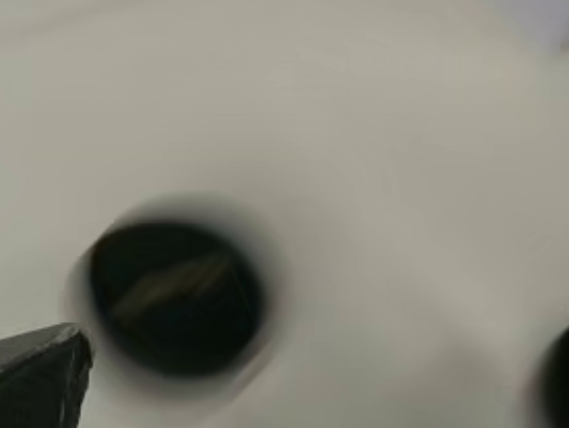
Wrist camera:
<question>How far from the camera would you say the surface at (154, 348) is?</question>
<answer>~20.3cm</answer>
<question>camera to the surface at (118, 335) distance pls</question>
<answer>~20.5cm</answer>
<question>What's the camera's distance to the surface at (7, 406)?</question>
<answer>~7.4cm</answer>
